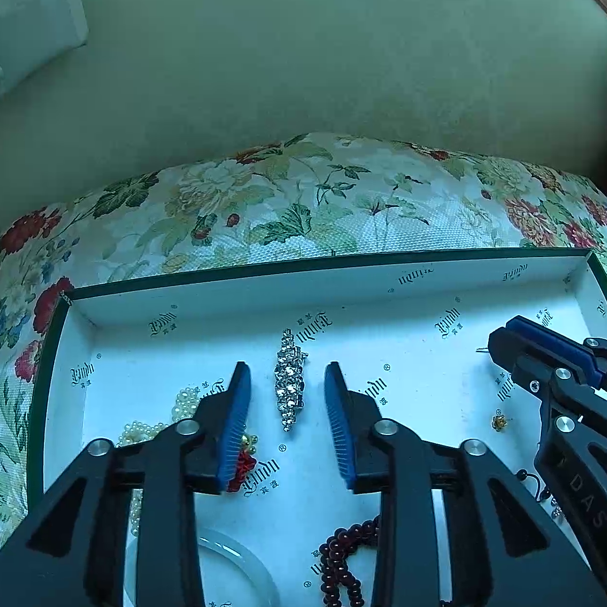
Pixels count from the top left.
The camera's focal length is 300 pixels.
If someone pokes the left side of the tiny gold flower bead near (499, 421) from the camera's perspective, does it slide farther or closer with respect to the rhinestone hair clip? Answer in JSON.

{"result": "farther"}

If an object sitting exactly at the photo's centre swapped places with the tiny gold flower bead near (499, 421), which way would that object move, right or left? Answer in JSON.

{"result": "right"}

